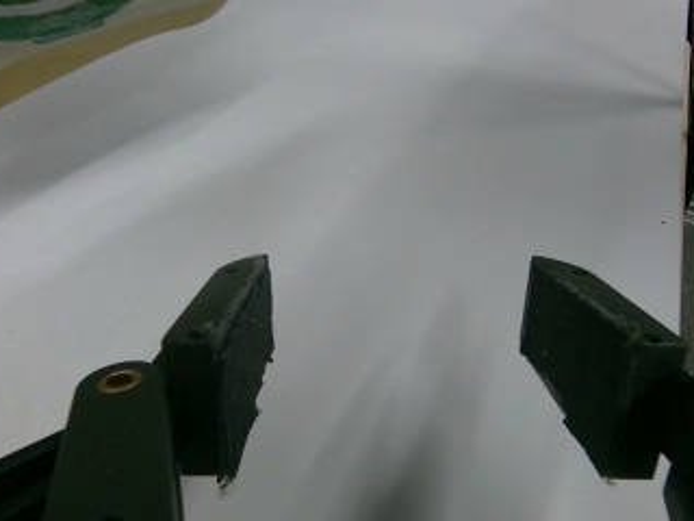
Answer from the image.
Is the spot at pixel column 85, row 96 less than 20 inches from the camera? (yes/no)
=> yes
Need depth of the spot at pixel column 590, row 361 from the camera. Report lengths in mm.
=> 79 millimetres, roughly.
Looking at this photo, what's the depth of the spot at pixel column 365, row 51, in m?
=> I'd say 0.292 metres.
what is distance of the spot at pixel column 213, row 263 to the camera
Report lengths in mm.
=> 177 millimetres, roughly.
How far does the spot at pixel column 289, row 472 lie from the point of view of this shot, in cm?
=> 12.9 centimetres from the camera.
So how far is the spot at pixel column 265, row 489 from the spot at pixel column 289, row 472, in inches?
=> Around 0.3 inches, point to point.
